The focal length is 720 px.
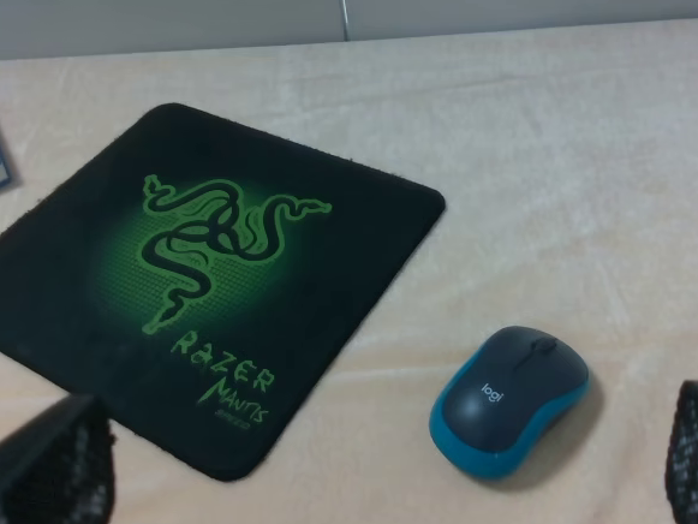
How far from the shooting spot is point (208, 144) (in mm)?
595

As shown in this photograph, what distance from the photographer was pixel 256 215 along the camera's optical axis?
53.1cm

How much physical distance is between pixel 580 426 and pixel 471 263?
0.131 metres

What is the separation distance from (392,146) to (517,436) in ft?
0.921

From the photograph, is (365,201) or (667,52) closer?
(365,201)

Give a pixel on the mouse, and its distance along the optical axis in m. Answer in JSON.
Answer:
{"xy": [512, 402], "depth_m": 0.366}

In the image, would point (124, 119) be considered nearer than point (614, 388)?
No

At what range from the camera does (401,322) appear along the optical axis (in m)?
0.455

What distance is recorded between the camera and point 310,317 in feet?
1.518

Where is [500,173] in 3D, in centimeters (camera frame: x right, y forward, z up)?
(11.3, 53.6, 6.6)

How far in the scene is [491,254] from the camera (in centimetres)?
48.4

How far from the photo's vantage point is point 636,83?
1.934 ft

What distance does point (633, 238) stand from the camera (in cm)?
47.8

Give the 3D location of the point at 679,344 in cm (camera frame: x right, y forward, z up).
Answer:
(19.1, 41.9, -4.8)

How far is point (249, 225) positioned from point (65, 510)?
42.8cm

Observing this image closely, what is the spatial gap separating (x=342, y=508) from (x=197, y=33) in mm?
481

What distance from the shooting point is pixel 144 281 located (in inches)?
19.69

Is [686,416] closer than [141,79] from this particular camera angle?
Yes
